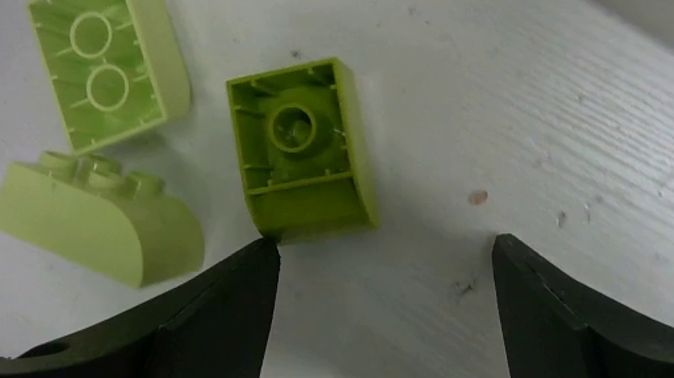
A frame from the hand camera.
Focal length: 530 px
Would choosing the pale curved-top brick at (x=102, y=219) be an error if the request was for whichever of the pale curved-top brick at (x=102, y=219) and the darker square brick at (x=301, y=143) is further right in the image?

yes

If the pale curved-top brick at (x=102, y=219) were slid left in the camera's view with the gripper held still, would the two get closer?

no

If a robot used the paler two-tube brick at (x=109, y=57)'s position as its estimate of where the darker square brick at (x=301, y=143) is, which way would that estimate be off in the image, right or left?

left

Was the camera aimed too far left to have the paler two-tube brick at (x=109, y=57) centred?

no

